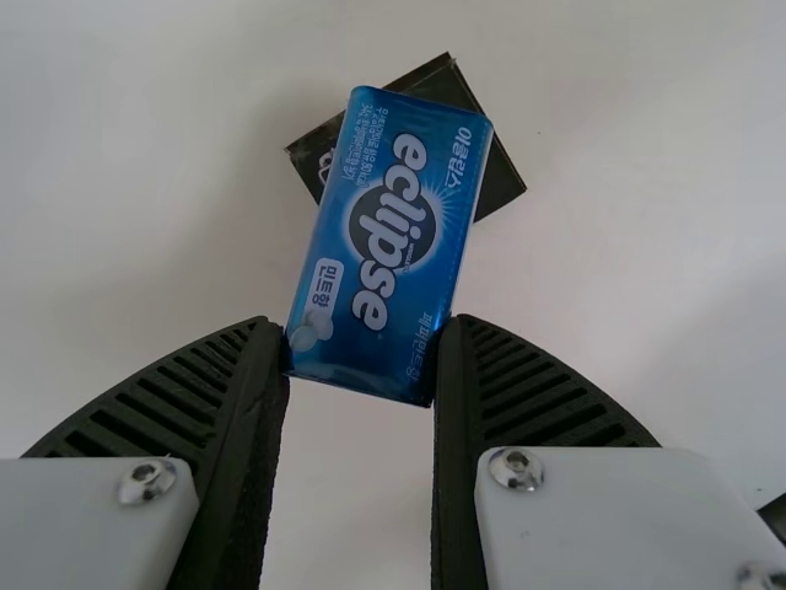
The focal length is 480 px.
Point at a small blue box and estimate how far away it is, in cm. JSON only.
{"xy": [399, 199], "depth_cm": 11.8}
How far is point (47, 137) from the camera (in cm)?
16.8
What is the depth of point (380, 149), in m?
0.118
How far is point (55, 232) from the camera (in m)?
0.171
